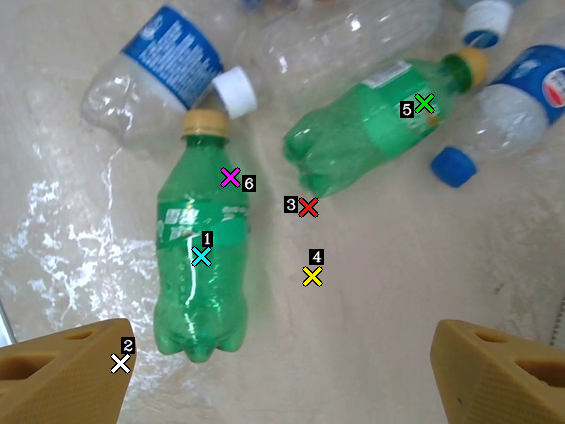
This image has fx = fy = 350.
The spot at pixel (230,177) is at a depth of 23 centimetres.
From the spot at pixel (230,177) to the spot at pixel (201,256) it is 5 centimetres.
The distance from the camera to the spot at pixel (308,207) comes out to 28 centimetres.
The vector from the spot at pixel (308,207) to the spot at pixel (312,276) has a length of 6 centimetres.
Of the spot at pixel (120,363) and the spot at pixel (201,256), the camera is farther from the spot at pixel (201,256).
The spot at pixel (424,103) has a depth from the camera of 23 centimetres.
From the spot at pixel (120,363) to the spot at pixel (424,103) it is 22 centimetres.
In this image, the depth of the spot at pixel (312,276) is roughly 28 centimetres.
